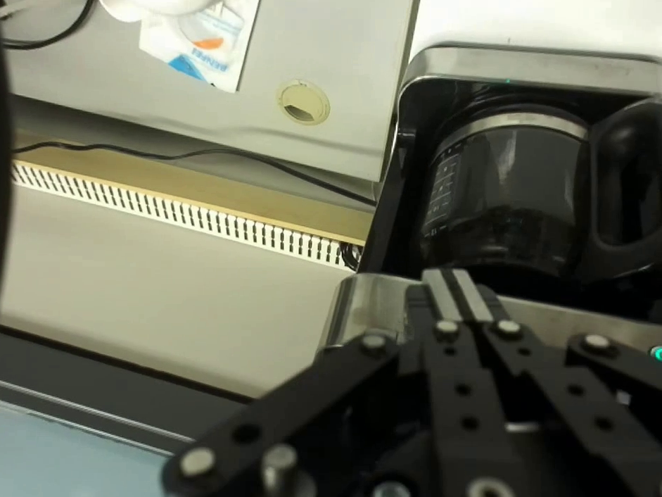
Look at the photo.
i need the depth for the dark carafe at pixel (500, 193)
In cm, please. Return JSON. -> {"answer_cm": 34.2}
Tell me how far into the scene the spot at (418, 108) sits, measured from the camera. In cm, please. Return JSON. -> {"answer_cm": 42.5}
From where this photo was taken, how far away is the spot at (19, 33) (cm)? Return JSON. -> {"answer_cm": 78.4}
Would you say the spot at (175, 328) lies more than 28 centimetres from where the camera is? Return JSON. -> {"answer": true}
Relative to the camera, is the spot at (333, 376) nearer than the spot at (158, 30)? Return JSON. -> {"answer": true}
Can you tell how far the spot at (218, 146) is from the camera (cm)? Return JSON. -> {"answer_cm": 83.8}
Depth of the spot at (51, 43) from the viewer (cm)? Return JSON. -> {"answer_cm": 77.0}
